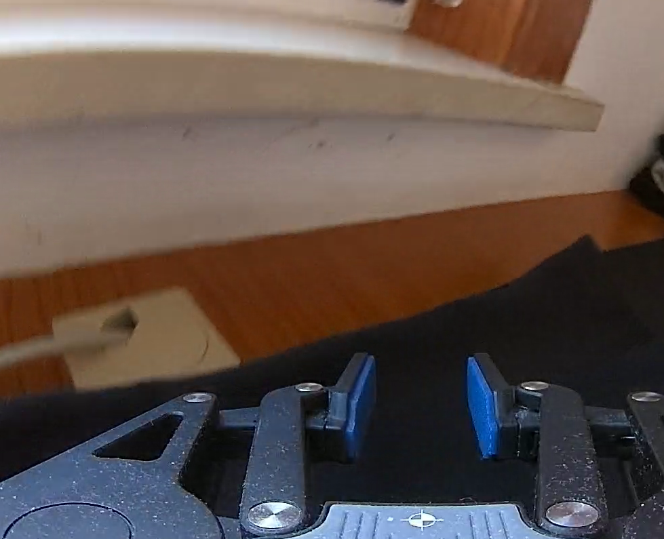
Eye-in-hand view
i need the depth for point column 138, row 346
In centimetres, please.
19.6cm
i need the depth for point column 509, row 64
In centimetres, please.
31.0cm
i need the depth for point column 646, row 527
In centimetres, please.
5.1cm
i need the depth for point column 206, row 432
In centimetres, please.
8.7cm
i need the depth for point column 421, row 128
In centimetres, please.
31.2cm
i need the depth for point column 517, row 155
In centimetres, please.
39.2cm
